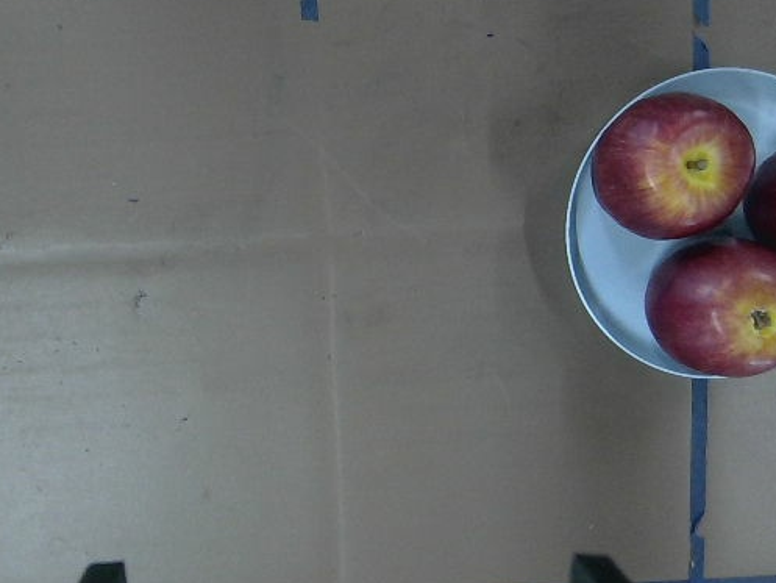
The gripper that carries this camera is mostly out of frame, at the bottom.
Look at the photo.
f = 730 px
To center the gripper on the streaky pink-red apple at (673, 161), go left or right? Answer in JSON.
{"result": "right"}

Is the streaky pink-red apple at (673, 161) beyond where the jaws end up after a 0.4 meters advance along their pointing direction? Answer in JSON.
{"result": false}

